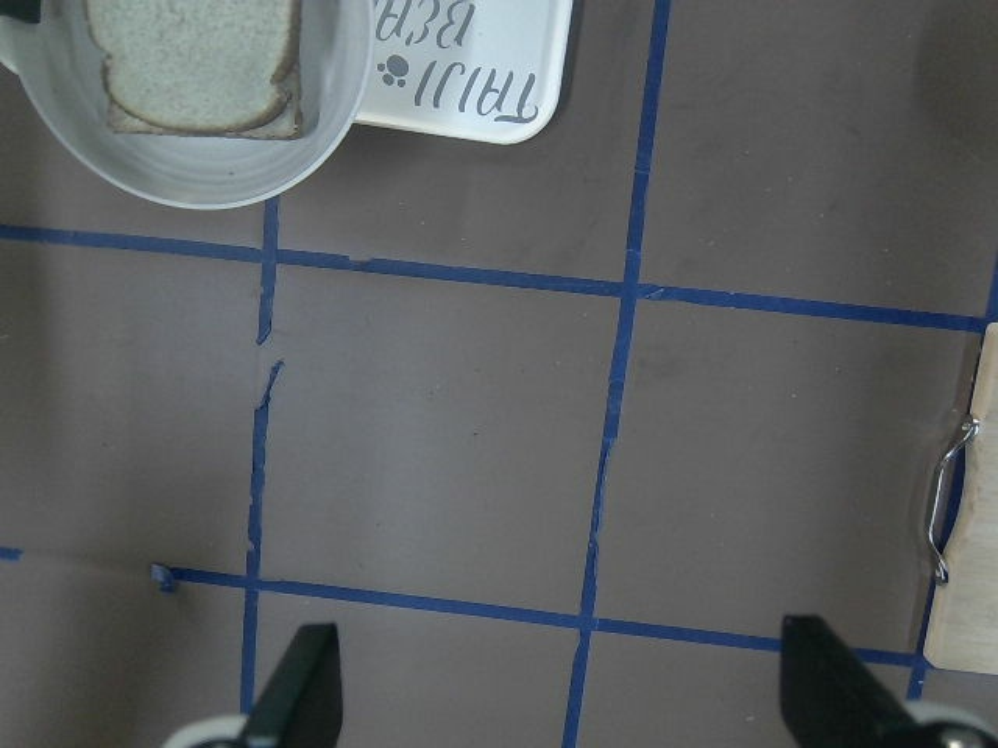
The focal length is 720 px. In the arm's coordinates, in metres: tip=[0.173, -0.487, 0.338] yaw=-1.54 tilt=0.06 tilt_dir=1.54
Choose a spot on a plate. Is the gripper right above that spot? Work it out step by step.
Plate: at (203, 179)
Going straight down, the gripper lands at: (551, 413)
Gap right in the image ≈ -0.200 m
Gap up in the image ≈ 0.151 m
Image right, in the arm's axes = (cos(yaw), sin(yaw)) = (cos(-1.54), sin(-1.54)) = (0.031, -1.000)
Image up, in the arm's axes = (-sin(yaw), cos(yaw)) = (1.000, 0.031)
Move = gap right × image right + gap up × image up = -0.200 × (0.031, -1.000) + 0.151 × (1.000, 0.031) = (0.145, 0.205) m
New position = tip + move = (0.173, -0.487) + (0.145, 0.205) = (0.318, -0.282) m
Distance to move = √(0.145² + 0.205²) = 0.251 m
Lined up (within 0.02 m)? 0.251 ≥ 0.02, so no
